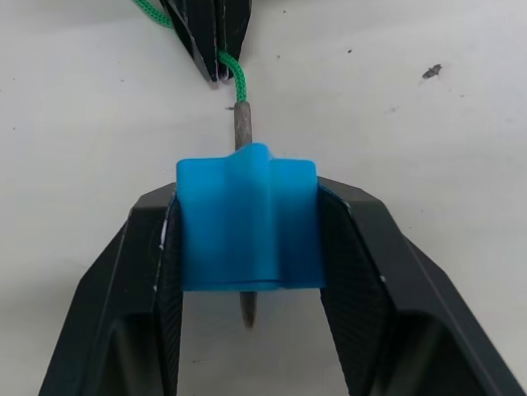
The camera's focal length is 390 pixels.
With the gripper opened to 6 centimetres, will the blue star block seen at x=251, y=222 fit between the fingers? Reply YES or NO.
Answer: YES
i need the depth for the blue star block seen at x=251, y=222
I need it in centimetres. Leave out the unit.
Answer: 7.8
